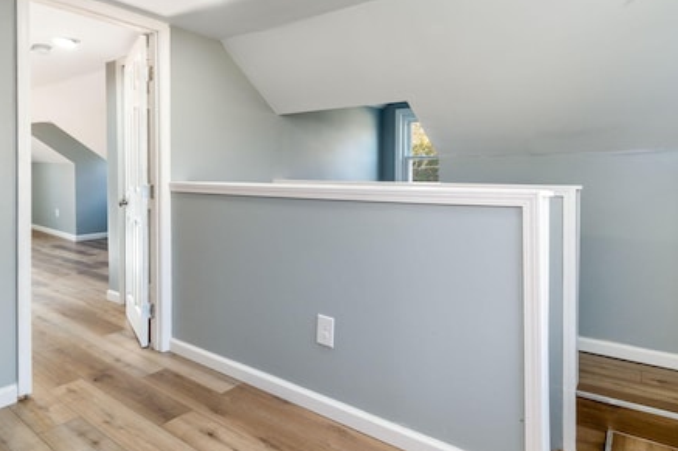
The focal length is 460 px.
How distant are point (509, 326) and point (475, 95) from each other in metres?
1.49

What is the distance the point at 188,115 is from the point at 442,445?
219 centimetres

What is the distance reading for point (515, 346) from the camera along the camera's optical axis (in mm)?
1625

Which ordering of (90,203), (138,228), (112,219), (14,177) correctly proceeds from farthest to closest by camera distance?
(90,203) → (112,219) → (138,228) → (14,177)

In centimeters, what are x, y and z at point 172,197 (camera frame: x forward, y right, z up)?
(270, -100, 17)

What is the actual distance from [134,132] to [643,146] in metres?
3.07

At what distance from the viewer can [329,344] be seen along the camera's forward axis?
2084 millimetres

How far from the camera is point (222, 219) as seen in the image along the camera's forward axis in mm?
2462

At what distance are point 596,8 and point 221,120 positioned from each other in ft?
7.01

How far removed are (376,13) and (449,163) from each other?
1311 millimetres

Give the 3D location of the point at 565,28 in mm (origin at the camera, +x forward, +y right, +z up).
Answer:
(2105, 1024, 900)

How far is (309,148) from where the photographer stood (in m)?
3.82

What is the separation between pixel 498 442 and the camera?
1694 mm

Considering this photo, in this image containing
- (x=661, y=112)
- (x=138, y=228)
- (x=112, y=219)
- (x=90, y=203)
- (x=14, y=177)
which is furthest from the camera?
(x=90, y=203)

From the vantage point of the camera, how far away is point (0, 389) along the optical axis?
2055 millimetres

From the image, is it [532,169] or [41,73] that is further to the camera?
[41,73]

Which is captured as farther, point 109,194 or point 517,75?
point 109,194

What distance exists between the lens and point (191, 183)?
2567 mm

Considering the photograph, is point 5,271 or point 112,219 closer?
point 5,271

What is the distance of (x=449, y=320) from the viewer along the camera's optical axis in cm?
175

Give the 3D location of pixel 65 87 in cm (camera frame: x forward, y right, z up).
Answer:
(440, -277, 140)

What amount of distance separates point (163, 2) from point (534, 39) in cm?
185

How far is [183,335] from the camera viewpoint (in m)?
2.73
